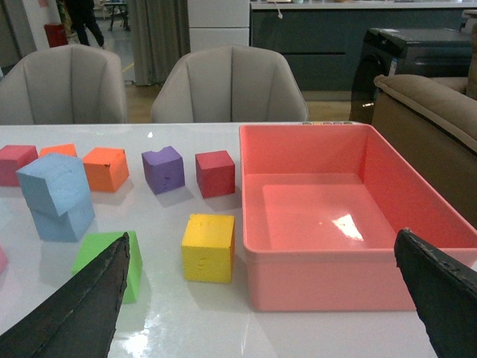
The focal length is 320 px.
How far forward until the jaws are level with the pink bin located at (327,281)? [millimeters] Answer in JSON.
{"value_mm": 156}
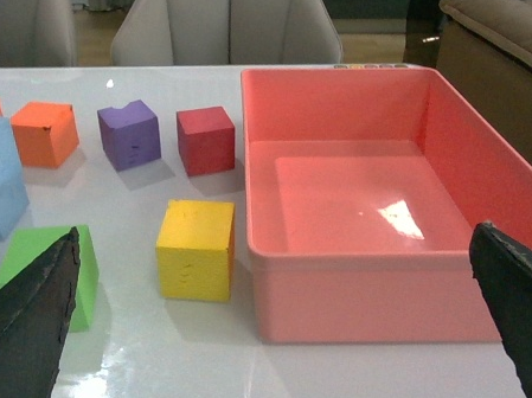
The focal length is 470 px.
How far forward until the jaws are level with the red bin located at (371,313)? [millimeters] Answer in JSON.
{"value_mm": 158}
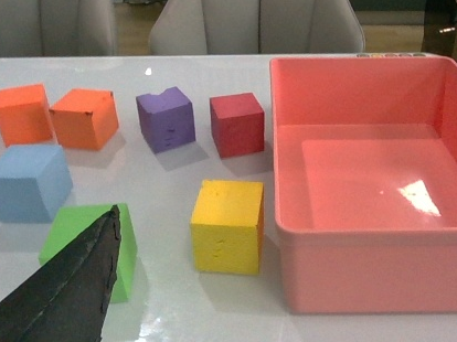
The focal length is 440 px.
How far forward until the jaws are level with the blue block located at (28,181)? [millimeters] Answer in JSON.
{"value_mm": 274}
